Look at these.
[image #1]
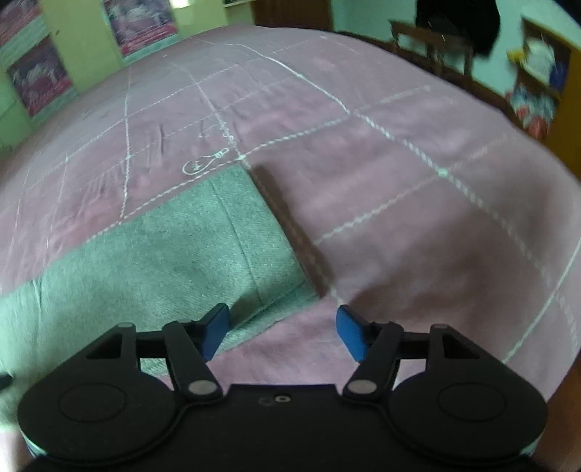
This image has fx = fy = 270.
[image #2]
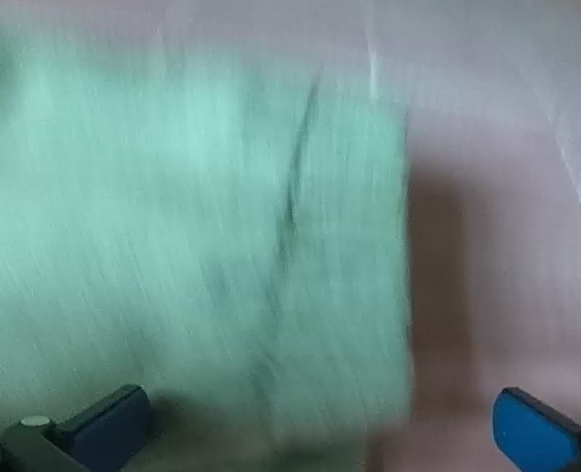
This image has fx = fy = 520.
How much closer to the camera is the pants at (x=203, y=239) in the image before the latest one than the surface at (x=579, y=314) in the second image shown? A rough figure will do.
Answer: 5 cm
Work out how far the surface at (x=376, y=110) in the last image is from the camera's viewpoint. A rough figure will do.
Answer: roughly 21 cm
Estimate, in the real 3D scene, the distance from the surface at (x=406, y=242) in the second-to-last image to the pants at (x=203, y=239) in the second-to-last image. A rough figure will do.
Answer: roughly 15 cm
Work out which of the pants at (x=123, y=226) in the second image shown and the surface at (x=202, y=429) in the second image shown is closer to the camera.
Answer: the surface at (x=202, y=429) in the second image shown
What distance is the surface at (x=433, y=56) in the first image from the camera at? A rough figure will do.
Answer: roughly 125 cm
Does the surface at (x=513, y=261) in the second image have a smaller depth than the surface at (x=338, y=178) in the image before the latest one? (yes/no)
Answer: no
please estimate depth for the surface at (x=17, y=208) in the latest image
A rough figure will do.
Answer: roughly 19 cm
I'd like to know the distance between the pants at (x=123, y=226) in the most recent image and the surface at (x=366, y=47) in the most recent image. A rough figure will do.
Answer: roughly 29 cm
